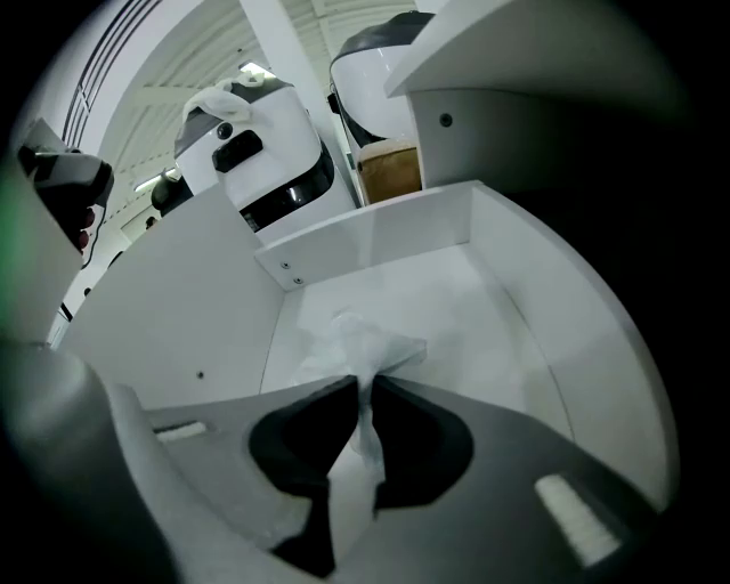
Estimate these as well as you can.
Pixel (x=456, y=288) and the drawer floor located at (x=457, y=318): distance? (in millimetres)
40 mm
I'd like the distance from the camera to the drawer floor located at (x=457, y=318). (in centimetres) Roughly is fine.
16 cm
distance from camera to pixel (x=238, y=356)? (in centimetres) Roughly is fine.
16 cm
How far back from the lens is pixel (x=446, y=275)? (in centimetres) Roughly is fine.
20 cm
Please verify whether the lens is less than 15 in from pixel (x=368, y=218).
Yes
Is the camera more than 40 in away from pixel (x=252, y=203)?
No
